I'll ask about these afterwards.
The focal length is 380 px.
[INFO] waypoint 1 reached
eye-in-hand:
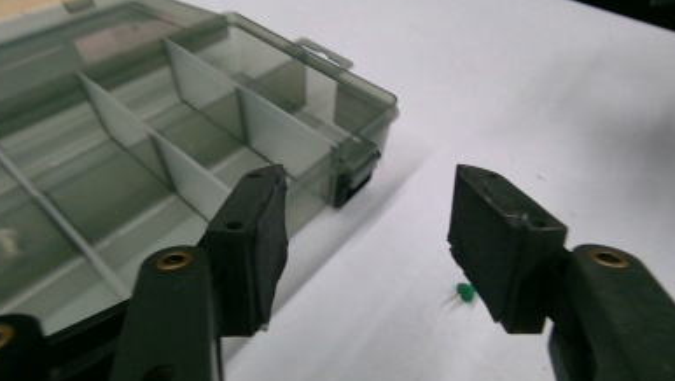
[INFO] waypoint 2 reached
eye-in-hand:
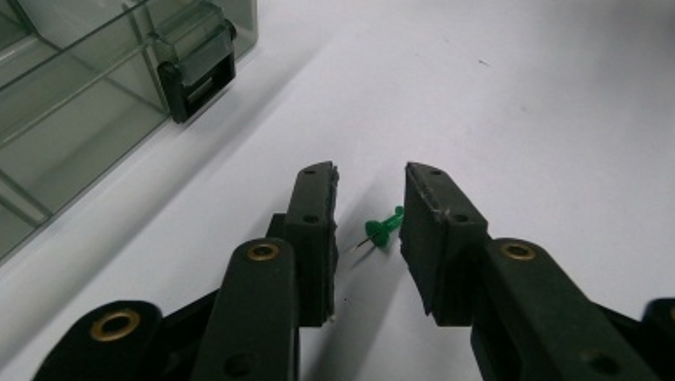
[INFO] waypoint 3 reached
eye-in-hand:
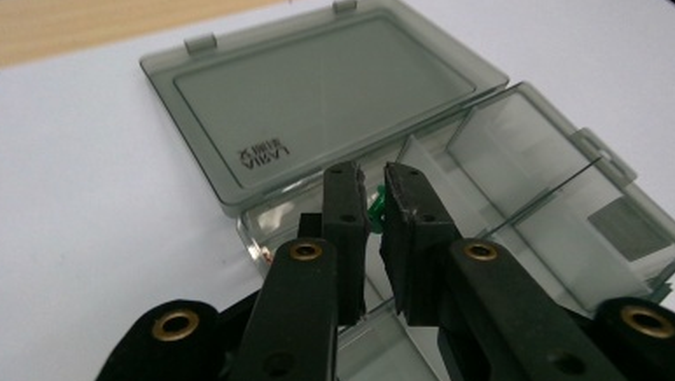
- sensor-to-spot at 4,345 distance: 0.161 metres
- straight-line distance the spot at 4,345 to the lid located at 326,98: 0.204 metres
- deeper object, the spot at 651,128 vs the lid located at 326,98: the spot at 651,128
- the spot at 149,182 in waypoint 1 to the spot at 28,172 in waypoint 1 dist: 0.076 metres
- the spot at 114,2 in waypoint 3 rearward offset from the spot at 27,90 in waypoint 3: 0.069 metres
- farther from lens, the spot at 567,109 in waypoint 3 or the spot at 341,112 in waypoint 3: the spot at 567,109 in waypoint 3
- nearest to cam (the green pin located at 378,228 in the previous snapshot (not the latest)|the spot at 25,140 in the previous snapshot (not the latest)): the spot at 25,140 in the previous snapshot (not the latest)
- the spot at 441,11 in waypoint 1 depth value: 0.355 metres
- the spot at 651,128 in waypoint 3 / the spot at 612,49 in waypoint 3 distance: 0.092 metres
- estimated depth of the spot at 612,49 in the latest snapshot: 0.343 metres
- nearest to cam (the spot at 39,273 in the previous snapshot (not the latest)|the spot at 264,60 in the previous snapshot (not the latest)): the spot at 39,273 in the previous snapshot (not the latest)
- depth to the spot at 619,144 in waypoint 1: 0.251 metres
